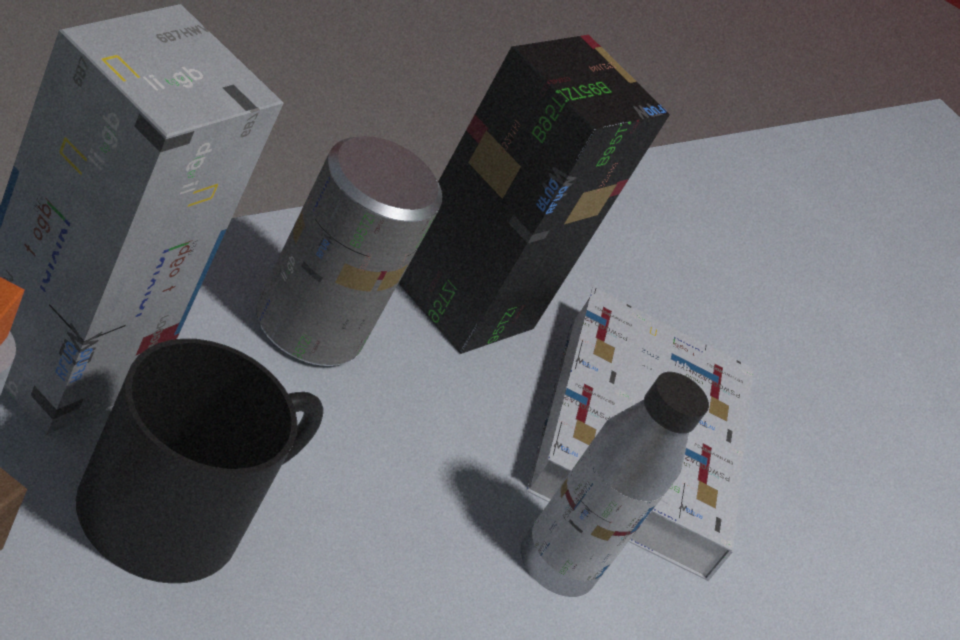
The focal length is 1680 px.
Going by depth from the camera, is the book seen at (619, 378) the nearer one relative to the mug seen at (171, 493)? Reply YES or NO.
NO
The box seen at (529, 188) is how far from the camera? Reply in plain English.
Close to 945 mm.
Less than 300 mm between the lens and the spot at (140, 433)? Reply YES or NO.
NO
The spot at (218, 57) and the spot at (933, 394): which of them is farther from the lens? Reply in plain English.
The spot at (933, 394) sits farther back.
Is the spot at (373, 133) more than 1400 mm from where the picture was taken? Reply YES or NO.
YES
